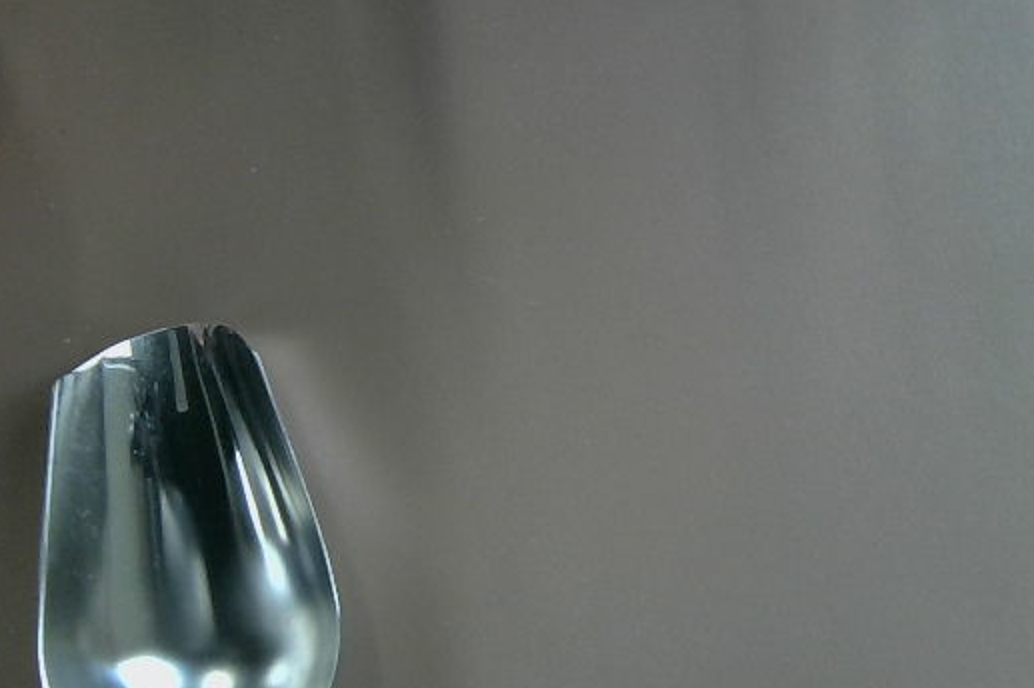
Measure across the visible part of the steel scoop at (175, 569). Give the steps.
Real size ~ 9.5 cm
Edges: (39, 569), (331, 569)
Apparent size = 331 - 39 = 292 px
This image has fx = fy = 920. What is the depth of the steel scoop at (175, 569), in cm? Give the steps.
Depth = focal length * real size / apparent size = 920 * 9.5 / 292 = 29.9 cm
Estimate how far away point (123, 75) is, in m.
0.31
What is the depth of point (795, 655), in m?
0.32
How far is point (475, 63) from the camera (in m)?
0.31
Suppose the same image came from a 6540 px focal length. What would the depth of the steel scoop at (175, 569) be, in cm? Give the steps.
Depth = focal length * real size / apparent size = 6540 * 9.5 / 292 = 212.8 cm
